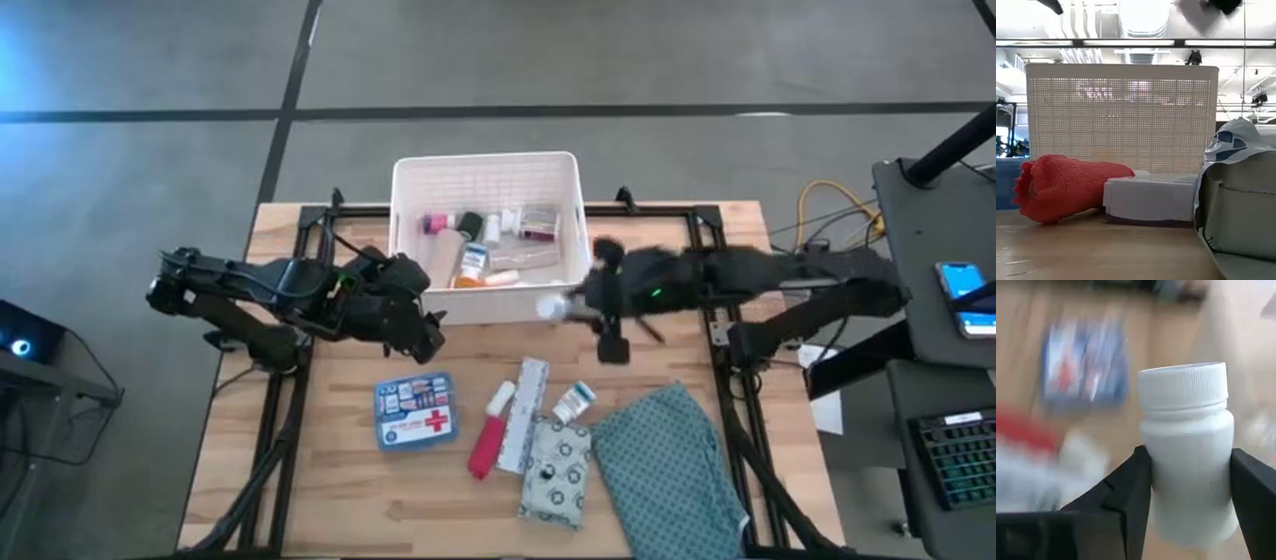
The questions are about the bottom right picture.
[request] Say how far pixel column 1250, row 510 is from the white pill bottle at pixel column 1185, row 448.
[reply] 30 mm
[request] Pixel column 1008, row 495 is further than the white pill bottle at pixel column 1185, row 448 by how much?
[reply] 240 mm
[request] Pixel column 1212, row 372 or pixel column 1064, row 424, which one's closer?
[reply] pixel column 1212, row 372
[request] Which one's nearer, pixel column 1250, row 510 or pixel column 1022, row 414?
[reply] pixel column 1250, row 510
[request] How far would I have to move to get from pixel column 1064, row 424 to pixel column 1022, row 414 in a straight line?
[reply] 65 mm
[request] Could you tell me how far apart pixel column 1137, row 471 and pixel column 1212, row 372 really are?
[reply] 43 mm
